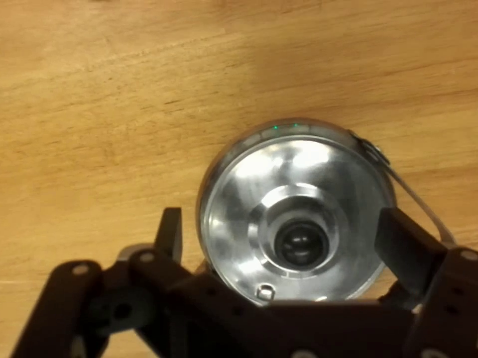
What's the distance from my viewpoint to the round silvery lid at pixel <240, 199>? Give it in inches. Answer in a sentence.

Along the camera's viewing axis, the round silvery lid at pixel <240, 199> is 7 inches out.

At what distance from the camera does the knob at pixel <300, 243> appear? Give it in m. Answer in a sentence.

The knob at pixel <300, 243> has a depth from the camera of 0.17 metres.

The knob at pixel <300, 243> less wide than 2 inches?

yes

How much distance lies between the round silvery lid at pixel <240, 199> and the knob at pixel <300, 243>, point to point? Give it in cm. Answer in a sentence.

The Euclidean distance from the round silvery lid at pixel <240, 199> to the knob at pixel <300, 243> measures 4 centimetres.

